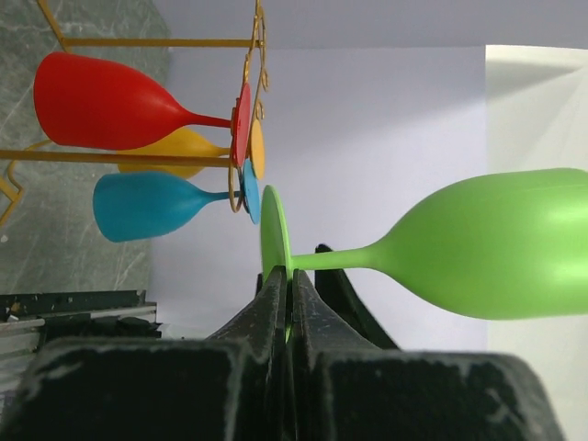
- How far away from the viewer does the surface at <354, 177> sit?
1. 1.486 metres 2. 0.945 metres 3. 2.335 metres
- 2
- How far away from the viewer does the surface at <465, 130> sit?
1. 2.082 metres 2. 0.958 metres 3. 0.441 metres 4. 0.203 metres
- 2
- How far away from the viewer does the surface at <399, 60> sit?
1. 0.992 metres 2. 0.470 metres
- 1
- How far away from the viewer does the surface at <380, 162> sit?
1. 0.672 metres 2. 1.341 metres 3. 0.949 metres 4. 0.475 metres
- 3
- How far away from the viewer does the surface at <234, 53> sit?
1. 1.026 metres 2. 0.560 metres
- 1
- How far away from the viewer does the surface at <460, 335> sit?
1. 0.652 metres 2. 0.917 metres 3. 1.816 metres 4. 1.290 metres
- 2
